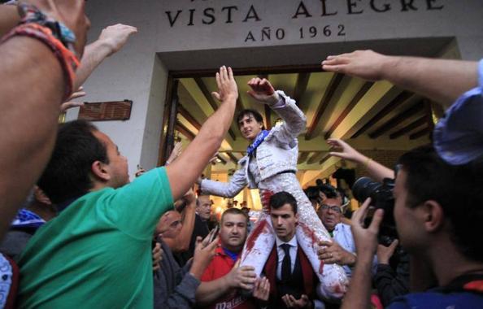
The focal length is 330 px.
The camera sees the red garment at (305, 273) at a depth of 6 feet.
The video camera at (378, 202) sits 3 feet from the camera.
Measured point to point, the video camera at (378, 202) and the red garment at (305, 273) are 3 feet apart.
